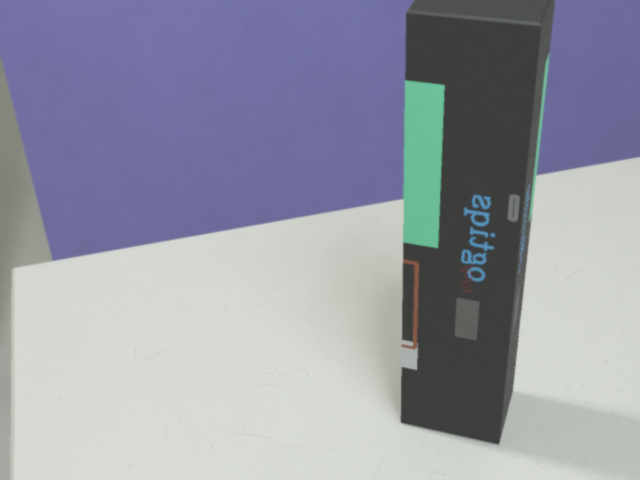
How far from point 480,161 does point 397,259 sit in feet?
0.619

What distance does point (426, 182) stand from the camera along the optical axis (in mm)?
346

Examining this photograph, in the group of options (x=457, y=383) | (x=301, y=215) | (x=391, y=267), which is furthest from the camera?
(x=301, y=215)

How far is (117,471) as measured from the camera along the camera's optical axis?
0.407m

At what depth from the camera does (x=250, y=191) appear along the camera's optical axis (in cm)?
88.3

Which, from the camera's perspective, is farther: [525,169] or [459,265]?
[459,265]

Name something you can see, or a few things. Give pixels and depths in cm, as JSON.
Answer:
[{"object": "box", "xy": [468, 205], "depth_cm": 34.6}]

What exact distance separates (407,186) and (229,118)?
0.505 m

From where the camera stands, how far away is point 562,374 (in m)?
0.443

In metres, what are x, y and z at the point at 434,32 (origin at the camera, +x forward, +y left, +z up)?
(0.312, -0.037, 0.067)

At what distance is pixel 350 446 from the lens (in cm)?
41.3

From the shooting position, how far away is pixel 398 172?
0.912 metres

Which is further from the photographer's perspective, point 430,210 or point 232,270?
point 232,270

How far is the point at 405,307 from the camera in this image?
38.3cm

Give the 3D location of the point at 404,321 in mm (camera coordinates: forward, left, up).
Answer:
(387, -34, -33)

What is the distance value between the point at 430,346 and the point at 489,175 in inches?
3.40

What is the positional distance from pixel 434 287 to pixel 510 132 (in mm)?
75

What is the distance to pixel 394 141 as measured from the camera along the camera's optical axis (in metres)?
0.891
